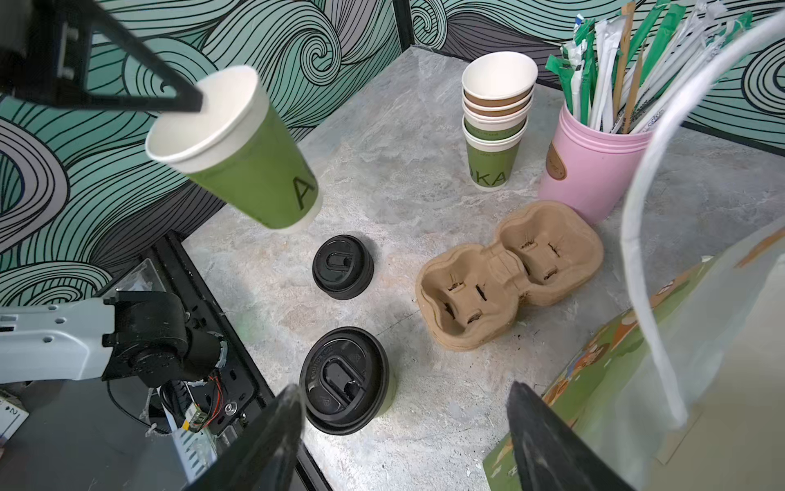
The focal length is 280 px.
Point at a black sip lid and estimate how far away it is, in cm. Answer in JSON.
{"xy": [344, 375], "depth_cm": 25.3}
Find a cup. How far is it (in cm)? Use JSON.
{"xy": [230, 145], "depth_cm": 17.6}
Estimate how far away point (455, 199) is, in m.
0.474
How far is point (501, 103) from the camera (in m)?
0.322
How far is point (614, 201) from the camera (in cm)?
36.4
